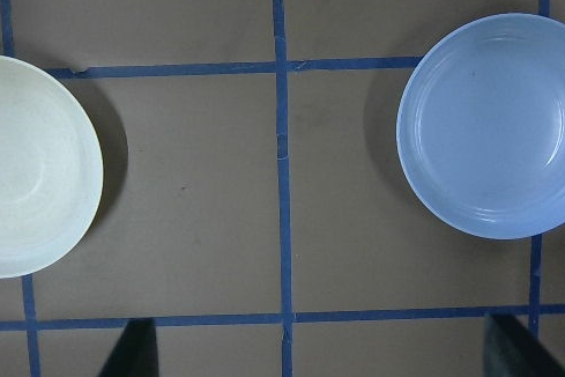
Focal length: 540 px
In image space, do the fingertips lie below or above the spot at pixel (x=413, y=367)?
above
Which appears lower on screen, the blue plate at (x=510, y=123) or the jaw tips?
the jaw tips
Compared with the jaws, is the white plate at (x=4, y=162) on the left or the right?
left
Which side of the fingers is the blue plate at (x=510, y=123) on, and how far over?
right by 20.1cm
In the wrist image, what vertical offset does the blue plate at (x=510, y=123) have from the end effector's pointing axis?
up by 3.1cm
